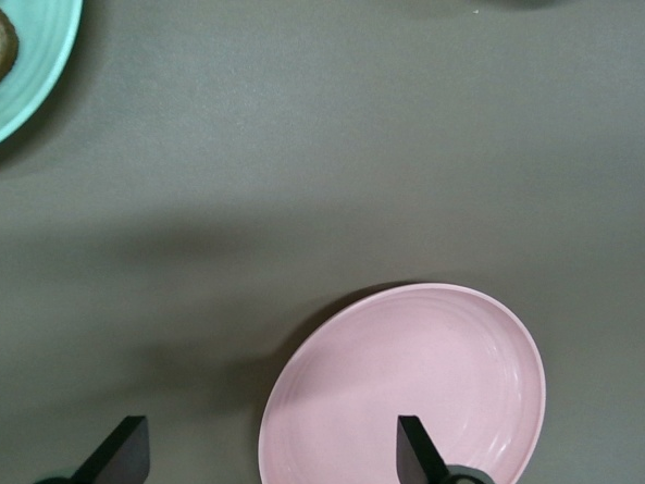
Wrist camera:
[INFO] end effector to the plate at [435, 352] axial: 0.117 meters
[INFO] the plate at [435, 352] left/right from fingers: 0.100 meters to the right
